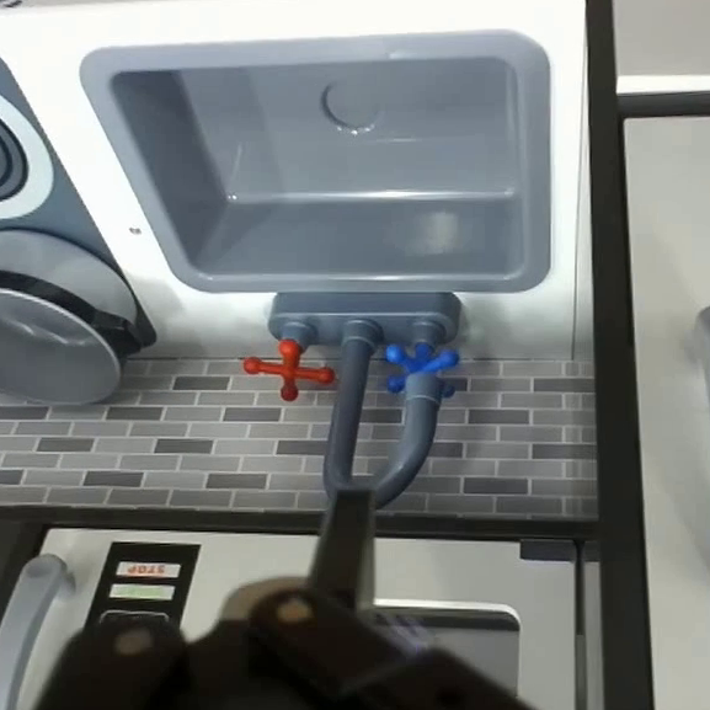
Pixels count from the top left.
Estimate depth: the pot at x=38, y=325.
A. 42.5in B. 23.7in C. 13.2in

B.

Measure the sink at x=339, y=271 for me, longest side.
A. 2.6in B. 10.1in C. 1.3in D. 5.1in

B.

